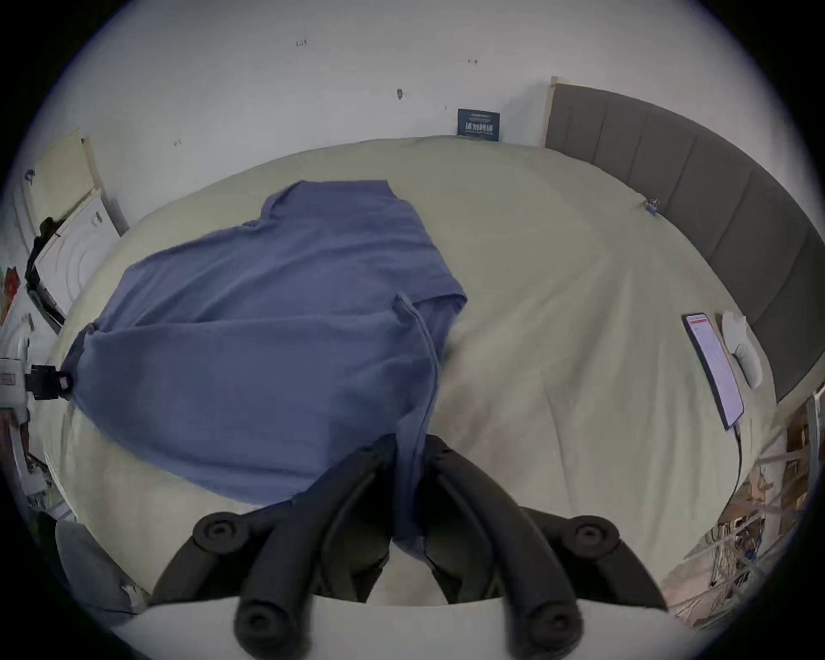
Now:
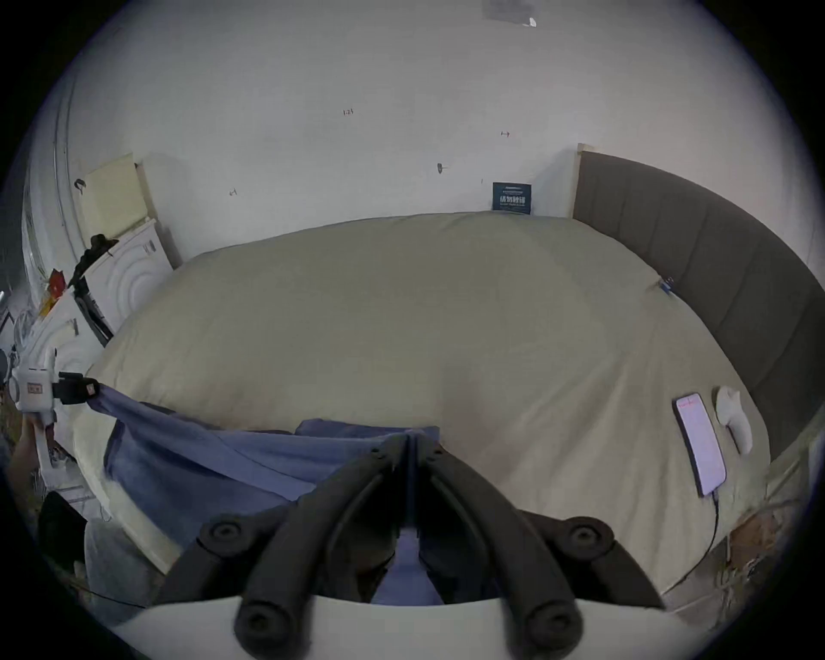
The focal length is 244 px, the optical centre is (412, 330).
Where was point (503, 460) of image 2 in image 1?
[498, 370]
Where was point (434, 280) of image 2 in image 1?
[390, 181]
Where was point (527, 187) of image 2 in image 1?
[496, 115]
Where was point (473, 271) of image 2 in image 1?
[436, 174]
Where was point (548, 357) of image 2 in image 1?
[536, 247]
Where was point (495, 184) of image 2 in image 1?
[460, 111]
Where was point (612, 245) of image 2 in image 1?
[590, 168]
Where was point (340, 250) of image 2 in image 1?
[285, 173]
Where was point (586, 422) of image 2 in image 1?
[599, 321]
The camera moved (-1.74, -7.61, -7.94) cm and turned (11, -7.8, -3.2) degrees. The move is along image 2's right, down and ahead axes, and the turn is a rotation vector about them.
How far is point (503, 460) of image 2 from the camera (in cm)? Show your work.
In image 1: (498, 370)
Lens distortion: too large to triangulate
Depth ~ 22.3 cm
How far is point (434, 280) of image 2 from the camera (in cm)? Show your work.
In image 1: (390, 181)
Lens distortion: too large to triangulate
Depth ~ 48.5 cm
